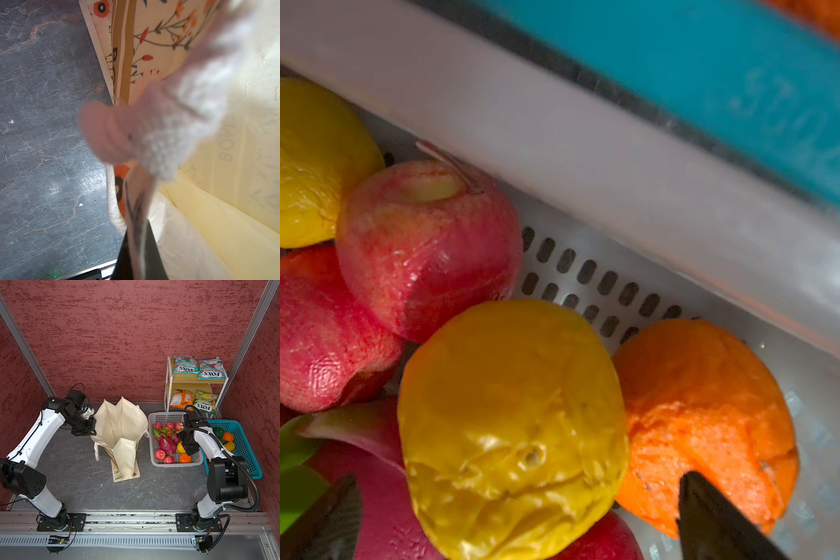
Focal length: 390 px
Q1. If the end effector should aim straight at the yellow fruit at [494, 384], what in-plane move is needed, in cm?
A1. Needs 0.4 cm to the left and 2.5 cm up to point at the yellow fruit at [494, 384].

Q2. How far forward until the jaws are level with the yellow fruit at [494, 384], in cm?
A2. 1.0 cm in the pointing direction.

